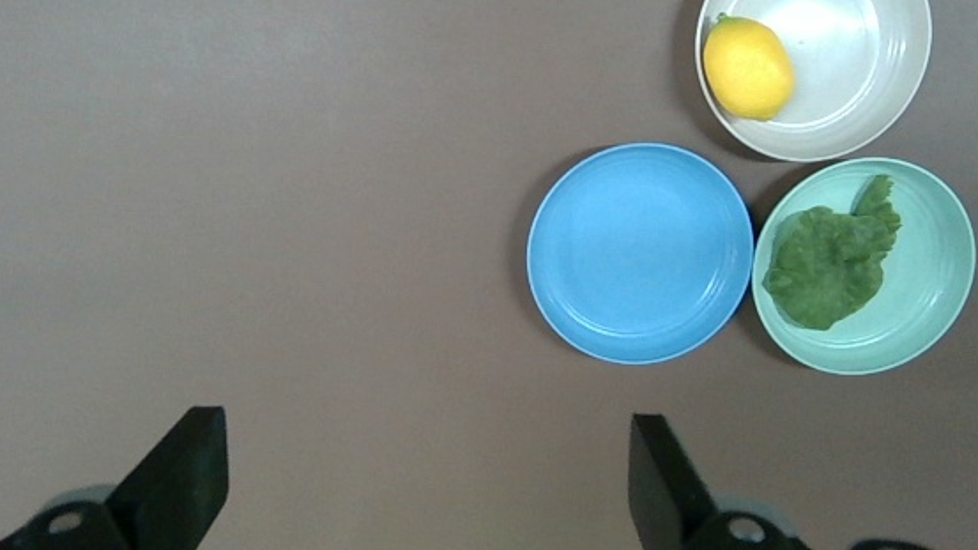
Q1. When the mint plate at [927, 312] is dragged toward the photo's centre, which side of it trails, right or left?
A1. Right.

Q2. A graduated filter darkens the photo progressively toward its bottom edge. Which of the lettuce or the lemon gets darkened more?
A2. The lettuce.

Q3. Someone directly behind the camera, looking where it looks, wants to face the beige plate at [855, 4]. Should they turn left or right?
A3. Right.

